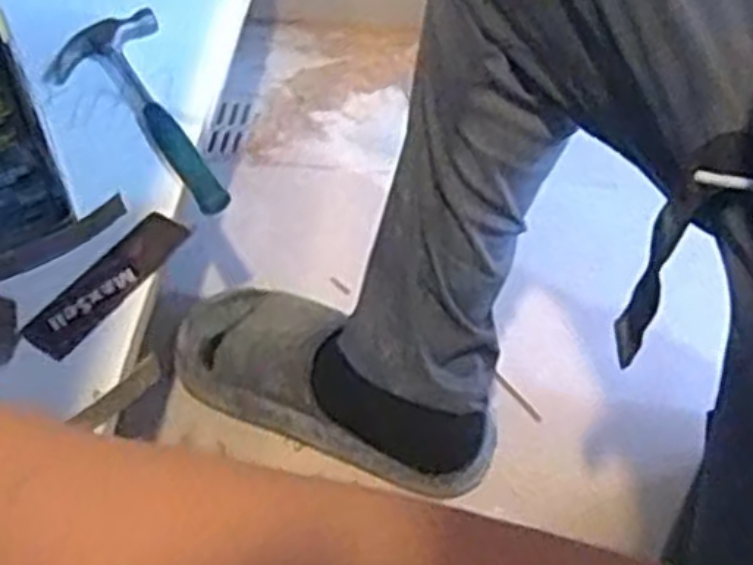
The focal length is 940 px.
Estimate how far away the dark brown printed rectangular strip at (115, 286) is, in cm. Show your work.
Opposite edges: (36, 349), (173, 219)
True span ≈ 14.1 cm
Apparent span = sqrt((173 - 36)^2 + (349 - 219)^2) = 189 px
Distance = focal length * true span / apparent span = 940 * 14.1 / 189 = 70.1 cm
